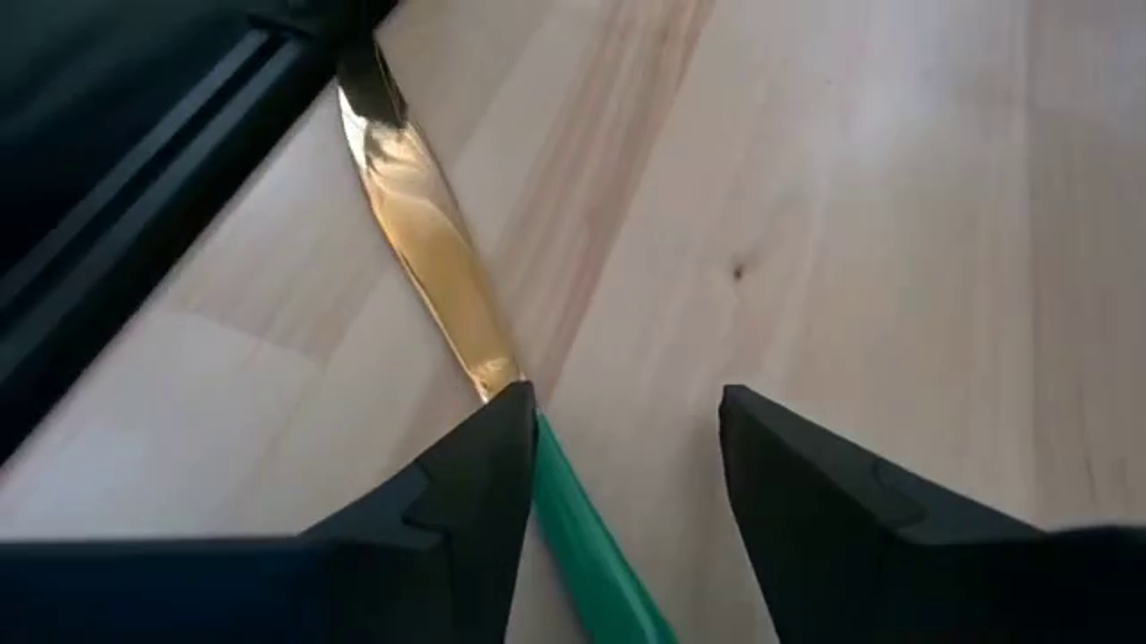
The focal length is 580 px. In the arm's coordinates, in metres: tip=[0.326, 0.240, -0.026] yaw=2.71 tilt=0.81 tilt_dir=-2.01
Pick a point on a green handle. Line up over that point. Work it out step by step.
Green handle: at (582, 539)
Spot straight below the gripper: (626, 418)
Gap right in the image ~ -0.009 m
Gap up in the image ~ -0.022 m
Image right, in the arm's axes = (cos(yaw), sin(yaw)) = (cos(2.71), sin(2.71)) = (-0.908, 0.418)
Image up, in the arm's axes = (-sin(yaw), cos(yaw)) = (-0.418, -0.908)
Move = gap right * image right + gap up * image up = -0.009 * (-0.908, 0.418) + (-0.022) * (-0.418, -0.908) = (0.017, 0.016) m
New position = tip + move = (0.326, 0.240) + (0.017, 0.016) = (0.343, 0.256) m
Length of the move = sqrt(0.017**2 + 0.016**2) = 0.023 m
Already lined up (within 0.02 m)? 0.023 >= 0.02, so no
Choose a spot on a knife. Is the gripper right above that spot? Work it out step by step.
Knife: at (421, 235)
Spot straight below the gripper: (626, 418)
Gap right in the image ~ -0.038 m
Gap up in the image ~ 0.031 m
Image right, in the arm's axes = (cos(yaw), sin(yaw)) = (cos(2.71), sin(2.71)) = (-0.908, 0.418)
Image up, in the arm's axes = (-sin(yaw), cos(yaw)) = (-0.418, -0.908)
Move = gap right * image right + gap up * image up = -0.038 * (-0.908, 0.418) + 0.031 * (-0.418, -0.908) = (0.022, -0.044) m
New position = tip + move = (0.326, 0.240) + (0.022, -0.044) = (0.348, 0.196) m
Length of the move = sqrt(0.022**2 + (-0.044)**2) = 0.049 m
Lined up (within 0.02 m)? 0.049 >= 0.02, so no
